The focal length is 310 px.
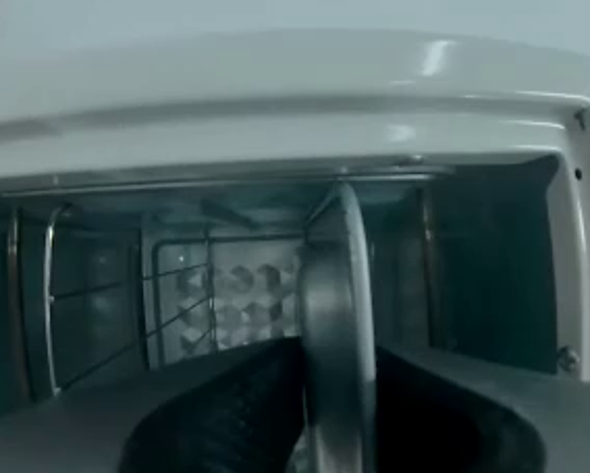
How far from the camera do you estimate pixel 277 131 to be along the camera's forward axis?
5.9 cm

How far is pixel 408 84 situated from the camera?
56mm

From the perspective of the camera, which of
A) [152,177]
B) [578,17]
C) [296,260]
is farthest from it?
[578,17]

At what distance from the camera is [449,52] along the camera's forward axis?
57mm

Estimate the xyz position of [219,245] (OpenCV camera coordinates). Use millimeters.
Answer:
(-75, 10, 308)

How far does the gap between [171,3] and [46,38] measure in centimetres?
22.9

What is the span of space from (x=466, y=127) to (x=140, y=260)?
31.2cm

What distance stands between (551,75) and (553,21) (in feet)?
2.149

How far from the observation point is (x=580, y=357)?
0.204 ft

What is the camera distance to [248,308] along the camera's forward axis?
1.025 ft

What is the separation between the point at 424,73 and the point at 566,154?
44 millimetres

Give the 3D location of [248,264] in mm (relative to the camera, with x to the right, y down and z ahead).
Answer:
(-46, 28, 311)

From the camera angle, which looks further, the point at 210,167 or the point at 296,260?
the point at 296,260

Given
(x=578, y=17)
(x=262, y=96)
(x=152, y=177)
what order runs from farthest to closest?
(x=578, y=17) → (x=152, y=177) → (x=262, y=96)

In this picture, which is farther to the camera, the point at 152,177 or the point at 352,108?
the point at 152,177

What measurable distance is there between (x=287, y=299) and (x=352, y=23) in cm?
41.4

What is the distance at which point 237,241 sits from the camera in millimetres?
307

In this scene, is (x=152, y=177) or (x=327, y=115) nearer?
(x=327, y=115)

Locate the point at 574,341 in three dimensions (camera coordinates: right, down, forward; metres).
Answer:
(0.072, 0.031, 0.064)

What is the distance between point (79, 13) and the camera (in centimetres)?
37.1

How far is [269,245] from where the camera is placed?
309 millimetres

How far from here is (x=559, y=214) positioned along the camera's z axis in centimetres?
6.5
